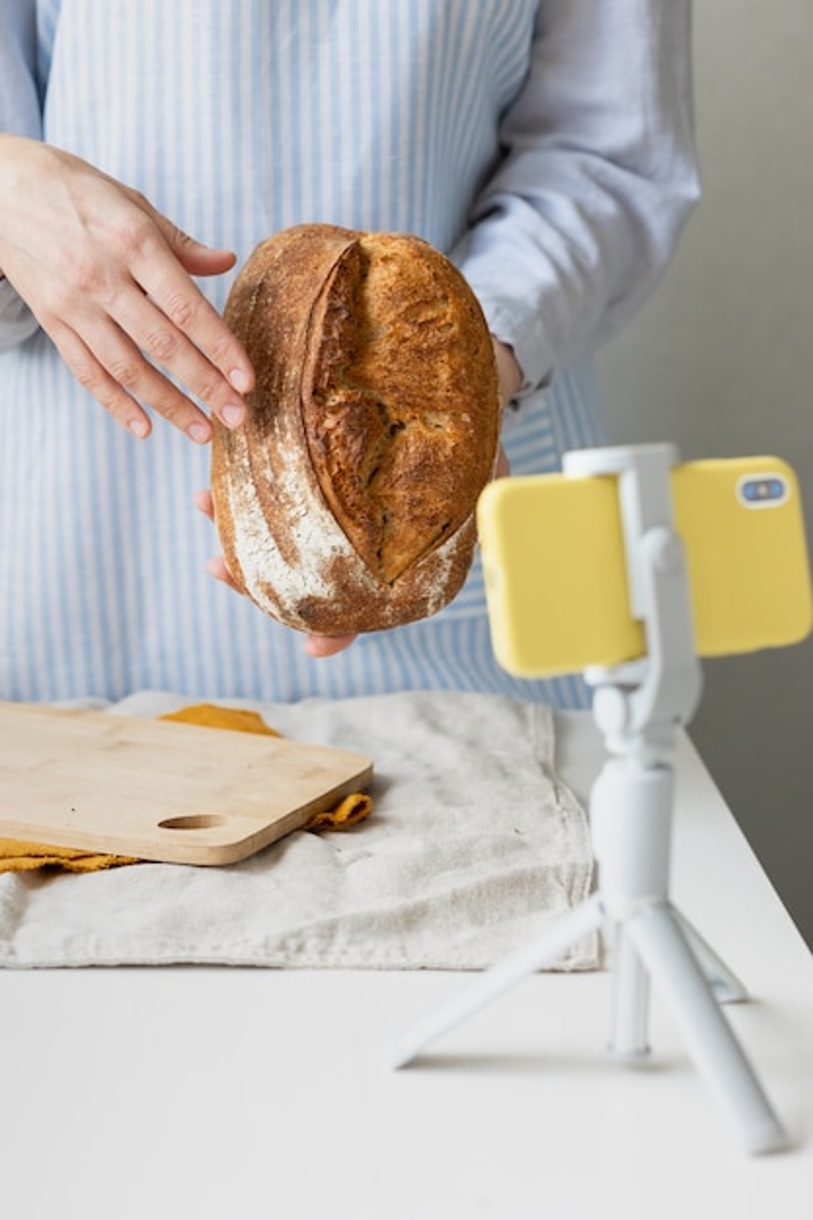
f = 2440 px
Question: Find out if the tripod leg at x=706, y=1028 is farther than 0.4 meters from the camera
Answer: yes

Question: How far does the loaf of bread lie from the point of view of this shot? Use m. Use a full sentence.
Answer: The camera sees the loaf of bread at a depth of 1.24 meters.

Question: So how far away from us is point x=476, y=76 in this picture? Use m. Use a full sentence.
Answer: Looking through the camera, point x=476, y=76 is about 1.65 meters away.

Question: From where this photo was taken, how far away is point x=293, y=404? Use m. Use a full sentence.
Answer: The distance from the camera to point x=293, y=404 is 1.25 meters.

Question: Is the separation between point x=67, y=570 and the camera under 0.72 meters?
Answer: no

